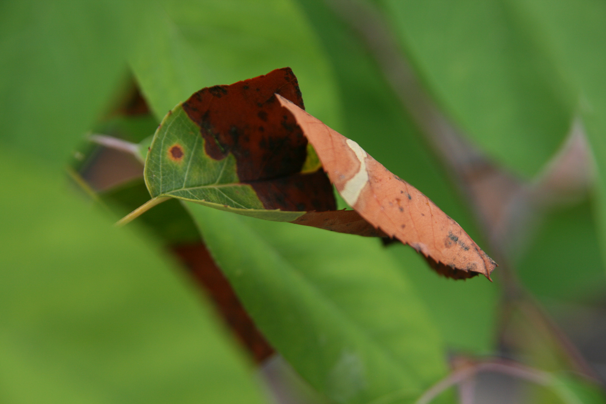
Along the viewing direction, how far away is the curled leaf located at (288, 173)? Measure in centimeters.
Roughly 11.2 centimeters.

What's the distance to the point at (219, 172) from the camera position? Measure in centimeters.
About 10.9 centimeters from the camera.

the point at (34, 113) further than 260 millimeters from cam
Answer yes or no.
no

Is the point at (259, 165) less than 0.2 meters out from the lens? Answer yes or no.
yes

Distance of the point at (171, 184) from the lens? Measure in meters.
Somewhere near 0.106 meters.

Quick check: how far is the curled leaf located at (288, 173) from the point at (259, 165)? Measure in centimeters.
Best guess: 0.5 centimeters.

